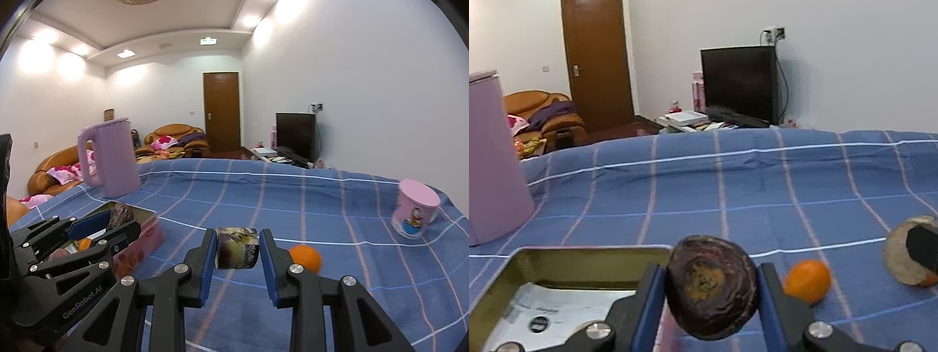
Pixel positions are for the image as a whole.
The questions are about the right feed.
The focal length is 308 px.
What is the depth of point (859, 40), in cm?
112.8
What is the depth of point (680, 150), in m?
0.423
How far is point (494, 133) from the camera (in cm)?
32.0
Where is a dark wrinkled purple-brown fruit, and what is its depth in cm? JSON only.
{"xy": [712, 293], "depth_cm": 10.6}
